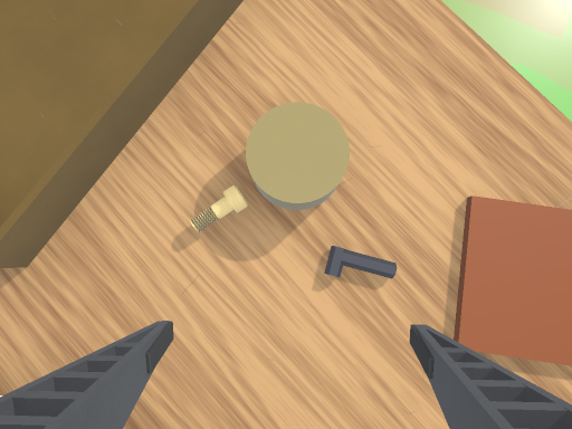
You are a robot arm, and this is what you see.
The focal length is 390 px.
### Camera-to-hex key at 358,263 range (mm)? Roughly is fine. Tell me briefly.
The depth is 232 millimetres.

### How far in front of the tool tip does the tile at 516,280 sit along the gripper's axis, ignoring sideways offset (mm)? Roughly is fine. Tell me briefly.
I'd say 106 millimetres.

### Does the tray at 67,88 lie left or right of the jaws? Tell me briefly.
My answer: left.

